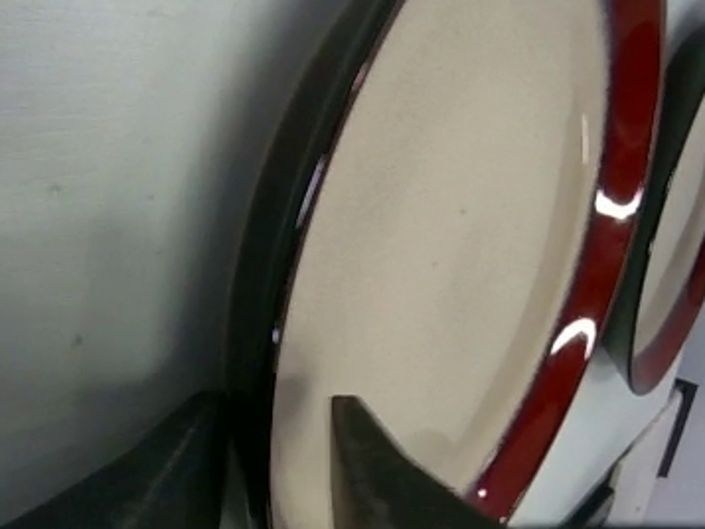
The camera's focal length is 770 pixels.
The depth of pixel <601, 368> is 403 millimetres.
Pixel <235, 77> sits 129 millimetres from the camera.
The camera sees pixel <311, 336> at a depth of 158 millimetres.
